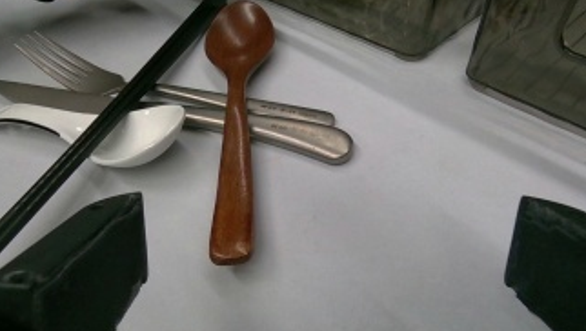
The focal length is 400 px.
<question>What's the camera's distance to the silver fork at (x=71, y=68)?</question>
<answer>250mm</answer>
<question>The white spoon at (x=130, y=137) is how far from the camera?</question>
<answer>187mm</answer>
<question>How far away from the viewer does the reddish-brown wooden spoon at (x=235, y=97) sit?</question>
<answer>196mm</answer>
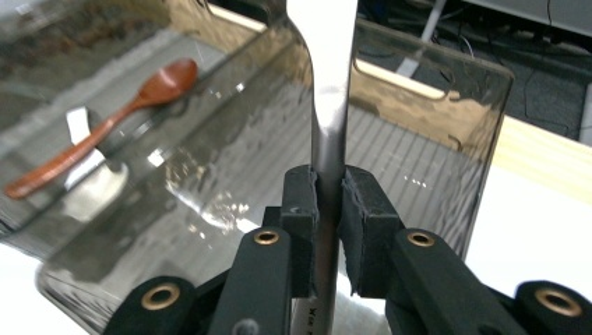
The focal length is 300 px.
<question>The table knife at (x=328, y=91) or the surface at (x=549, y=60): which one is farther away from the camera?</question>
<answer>the surface at (x=549, y=60)</answer>
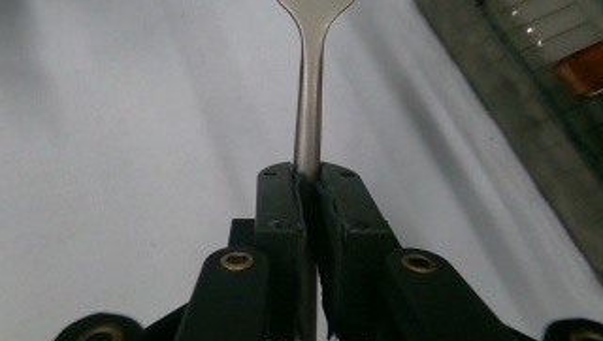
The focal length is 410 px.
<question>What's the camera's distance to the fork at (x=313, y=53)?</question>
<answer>88mm</answer>
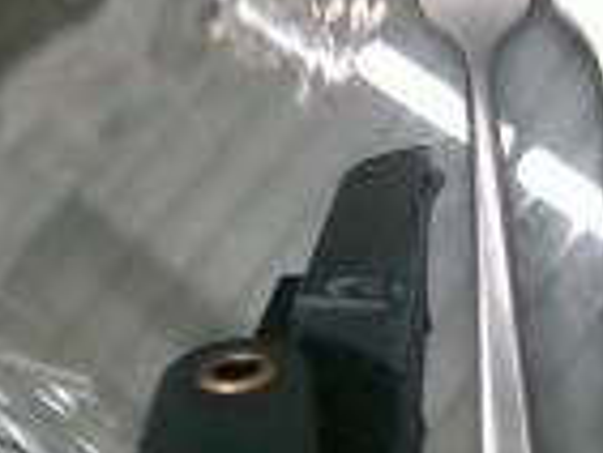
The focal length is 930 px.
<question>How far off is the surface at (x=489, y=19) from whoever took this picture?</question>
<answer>172mm</answer>
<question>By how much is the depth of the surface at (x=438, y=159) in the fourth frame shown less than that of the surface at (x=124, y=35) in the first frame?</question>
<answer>111mm</answer>
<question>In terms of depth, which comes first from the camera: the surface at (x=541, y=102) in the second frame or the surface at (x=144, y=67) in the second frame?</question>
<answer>the surface at (x=144, y=67) in the second frame</answer>
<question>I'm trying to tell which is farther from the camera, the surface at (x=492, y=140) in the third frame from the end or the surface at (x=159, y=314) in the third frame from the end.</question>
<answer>the surface at (x=492, y=140) in the third frame from the end</answer>
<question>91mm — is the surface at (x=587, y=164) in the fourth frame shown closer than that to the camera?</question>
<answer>no</answer>
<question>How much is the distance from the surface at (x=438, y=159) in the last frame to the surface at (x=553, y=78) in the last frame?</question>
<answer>27mm</answer>
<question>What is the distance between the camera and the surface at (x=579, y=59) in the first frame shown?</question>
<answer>159mm</answer>
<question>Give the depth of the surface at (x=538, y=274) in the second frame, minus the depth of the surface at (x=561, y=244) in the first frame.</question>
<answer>135mm</answer>
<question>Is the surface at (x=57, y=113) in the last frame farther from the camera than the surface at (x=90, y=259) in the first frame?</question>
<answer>yes</answer>
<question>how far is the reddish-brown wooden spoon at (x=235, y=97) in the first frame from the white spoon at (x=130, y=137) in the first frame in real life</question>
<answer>54mm</answer>
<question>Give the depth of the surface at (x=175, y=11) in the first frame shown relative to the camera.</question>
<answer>296mm</answer>
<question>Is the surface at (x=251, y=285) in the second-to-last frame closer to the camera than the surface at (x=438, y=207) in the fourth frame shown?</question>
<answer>yes</answer>
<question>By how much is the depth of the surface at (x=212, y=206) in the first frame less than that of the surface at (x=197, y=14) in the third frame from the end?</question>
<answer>166mm</answer>
